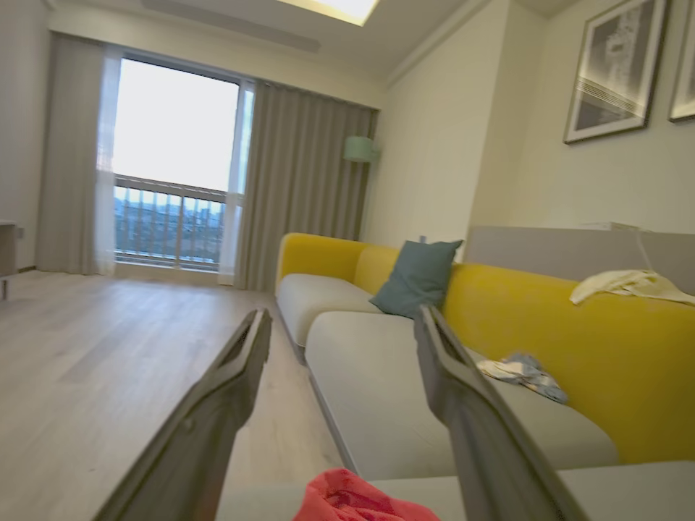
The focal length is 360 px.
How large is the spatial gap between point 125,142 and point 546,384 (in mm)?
3689

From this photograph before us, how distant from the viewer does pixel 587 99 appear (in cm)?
172.9

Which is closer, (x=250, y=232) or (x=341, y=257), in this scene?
(x=341, y=257)

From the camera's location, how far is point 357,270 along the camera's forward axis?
288.0 cm

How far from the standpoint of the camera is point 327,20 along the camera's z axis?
276.4 cm

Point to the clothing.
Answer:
(363, 500)

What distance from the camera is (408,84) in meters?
3.137

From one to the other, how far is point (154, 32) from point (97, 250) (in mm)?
1939

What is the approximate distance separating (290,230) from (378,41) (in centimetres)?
183.1

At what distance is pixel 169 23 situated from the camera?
3.006m

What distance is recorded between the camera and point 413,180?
9.266 feet

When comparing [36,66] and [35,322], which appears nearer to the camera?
[35,322]

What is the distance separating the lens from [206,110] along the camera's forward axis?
3375 mm

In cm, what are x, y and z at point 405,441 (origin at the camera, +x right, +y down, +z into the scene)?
(12.0, 37.4, 74.7)

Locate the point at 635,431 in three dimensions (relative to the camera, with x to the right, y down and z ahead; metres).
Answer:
(0.675, 0.401, 0.838)

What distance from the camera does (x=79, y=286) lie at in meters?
2.746

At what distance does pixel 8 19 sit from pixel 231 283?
8.228 ft

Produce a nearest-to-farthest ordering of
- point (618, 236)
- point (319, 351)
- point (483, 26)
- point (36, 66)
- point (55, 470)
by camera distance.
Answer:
point (55, 470) < point (618, 236) < point (319, 351) < point (483, 26) < point (36, 66)
